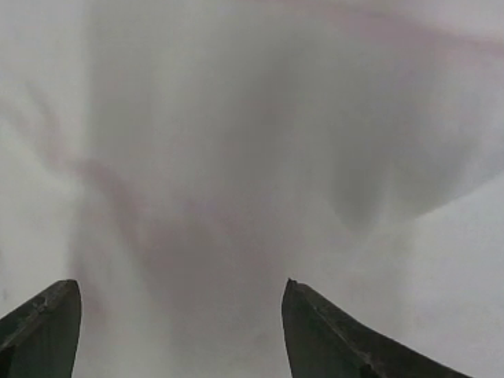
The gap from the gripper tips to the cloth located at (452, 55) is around 112 mm.
